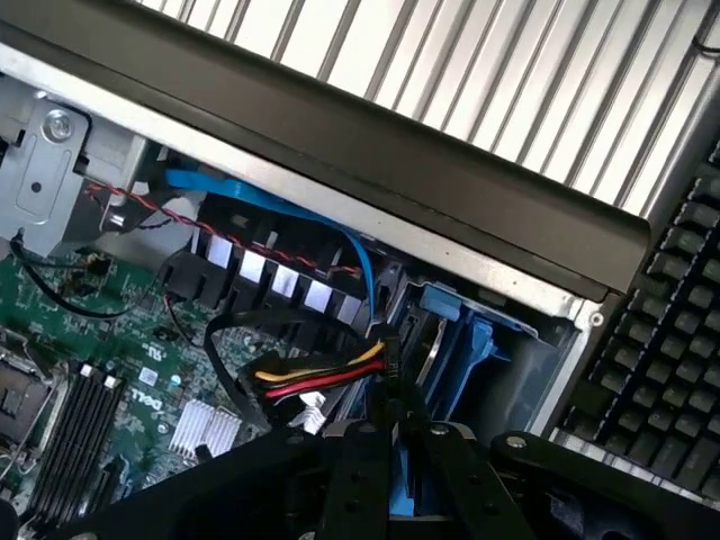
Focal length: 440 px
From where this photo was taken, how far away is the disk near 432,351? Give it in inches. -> 7.7
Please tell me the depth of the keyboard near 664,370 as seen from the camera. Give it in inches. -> 11.7
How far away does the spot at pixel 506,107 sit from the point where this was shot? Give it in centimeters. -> 33.5
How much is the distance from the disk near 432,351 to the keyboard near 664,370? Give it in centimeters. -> 20.3
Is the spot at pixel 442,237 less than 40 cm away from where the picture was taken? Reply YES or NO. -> YES
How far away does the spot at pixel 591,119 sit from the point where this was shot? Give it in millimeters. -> 331
